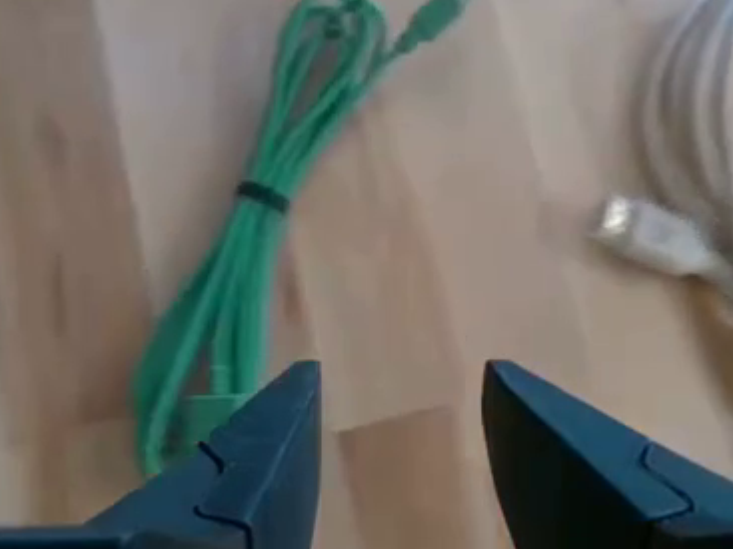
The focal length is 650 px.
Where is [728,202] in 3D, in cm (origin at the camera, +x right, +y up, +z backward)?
(12.5, 2.5, -22.7)

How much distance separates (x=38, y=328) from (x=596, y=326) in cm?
17.7

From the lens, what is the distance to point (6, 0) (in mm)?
193

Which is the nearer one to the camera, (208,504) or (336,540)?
(208,504)

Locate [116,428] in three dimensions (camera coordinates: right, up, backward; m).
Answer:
(-0.070, -0.043, -0.180)

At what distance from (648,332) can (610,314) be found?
0.052 ft

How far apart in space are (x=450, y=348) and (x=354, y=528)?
6.2 centimetres

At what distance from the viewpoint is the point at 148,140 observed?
7.74 inches

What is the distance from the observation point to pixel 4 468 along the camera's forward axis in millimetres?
171

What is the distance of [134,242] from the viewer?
0.190m

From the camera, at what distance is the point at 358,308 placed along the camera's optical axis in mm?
204

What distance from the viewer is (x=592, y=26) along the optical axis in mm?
247

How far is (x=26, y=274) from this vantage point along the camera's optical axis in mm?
181

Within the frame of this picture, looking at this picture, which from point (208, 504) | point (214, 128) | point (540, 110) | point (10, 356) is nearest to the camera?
point (208, 504)

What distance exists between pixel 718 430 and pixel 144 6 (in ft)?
0.788

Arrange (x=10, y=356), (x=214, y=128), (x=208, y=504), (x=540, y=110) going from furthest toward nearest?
(x=540, y=110) > (x=214, y=128) > (x=10, y=356) > (x=208, y=504)

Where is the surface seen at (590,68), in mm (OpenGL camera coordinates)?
(83, 77, -244)

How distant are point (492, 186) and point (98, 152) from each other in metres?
0.128

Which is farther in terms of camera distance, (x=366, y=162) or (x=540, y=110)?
(x=540, y=110)

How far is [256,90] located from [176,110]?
2.6cm

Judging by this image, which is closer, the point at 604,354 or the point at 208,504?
the point at 208,504

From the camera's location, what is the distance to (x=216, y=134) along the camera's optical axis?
20.3 cm

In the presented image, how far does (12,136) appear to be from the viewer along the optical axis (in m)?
0.187
